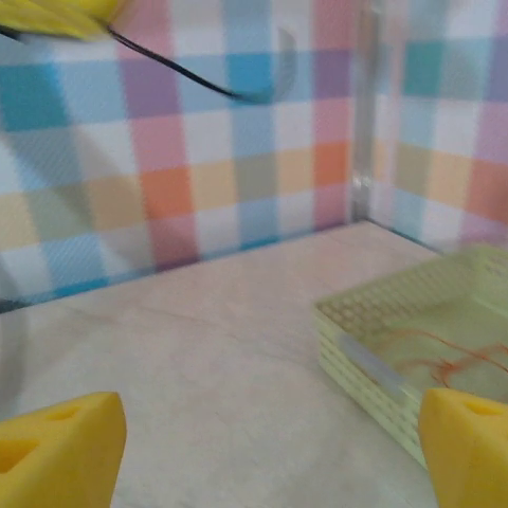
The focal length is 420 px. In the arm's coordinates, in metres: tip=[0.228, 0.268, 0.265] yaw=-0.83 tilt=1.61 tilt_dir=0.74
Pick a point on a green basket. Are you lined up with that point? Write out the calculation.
Green basket: at (376, 359)
Where the gripper would land if it went straight down: below the image
Error right in the image: about 0.089 m
Error up in the image: about 0.223 m
Image right, in the arm's axes = (cos(yaw), sin(yaw)) = (cos(-0.83), sin(-0.83)) = (0.675, -0.738)
Image up, in the arm's axes = (-sin(yaw), cos(yaw)) = (0.738, 0.675)
Move = error right * image right + error up * image up = 0.089 * (0.675, -0.738) + 0.223 * (0.738, 0.675) = (0.225, 0.085) m
Target = tip + move = (0.228, 0.268) + (0.225, 0.085) = (0.453, 0.353) m
Distance to move = sqrt(0.225^2 + 0.085^2) = 0.241 m
Lined up (within 0.02 m)? 0.241 >= 0.02, so no
